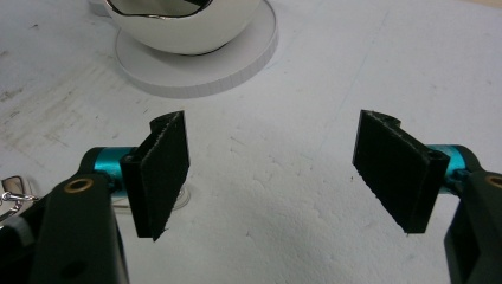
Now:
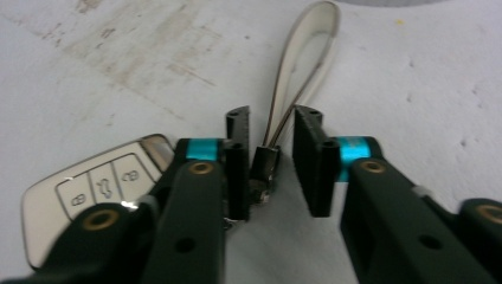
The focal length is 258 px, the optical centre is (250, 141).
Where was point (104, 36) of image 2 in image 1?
[11, 116]
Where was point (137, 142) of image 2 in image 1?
[2, 181]
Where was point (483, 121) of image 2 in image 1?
[205, 163]
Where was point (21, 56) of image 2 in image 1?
out of view
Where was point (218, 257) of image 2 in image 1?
on the gripper
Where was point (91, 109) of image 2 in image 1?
out of view
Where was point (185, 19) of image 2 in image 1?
[64, 106]
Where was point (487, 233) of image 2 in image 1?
on the gripper
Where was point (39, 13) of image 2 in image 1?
out of view
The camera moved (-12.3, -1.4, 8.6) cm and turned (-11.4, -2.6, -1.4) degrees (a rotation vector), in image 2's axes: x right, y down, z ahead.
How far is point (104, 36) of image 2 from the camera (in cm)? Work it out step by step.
Same point in image 1: (11, 116)
Lens distortion: small
With the camera's turn undone = (11, 116) rotated by (11.4, 2.6, 1.4) degrees = (24, 59)
Parallax in x = 24 - 104 = -80 px
Pixels from centre = 24 - 250 = -226 px
Depth = (focal length × move right - pixels from centre × move ahead) / parallax = (258 × (-12.3) - (-226) × 8.6) / (-80) = (-3173.4 - (-1943.6)) / (-80) = -1229.8 / (-80) = 15.4 cm
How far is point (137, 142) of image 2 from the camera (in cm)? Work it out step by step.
Same point in image 1: (2, 181)
Lens distortion: small
With the camera's turn undone = (2, 181) rotated by (11.4, 2.6, 1.4) degrees = (25, 123)
Parallax in x = 25 - 137 = -112 px
Pixels from centre = 25 - 250 = -225 px
Depth = (focal length × move right - pixels from centre × move ahead) / parallax = (258 × (-12.3) - (-225) × 8.6) / (-112) = (-3173.4 - (-1935)) / (-112) = -1238.4 / (-112) = 11.1 cm
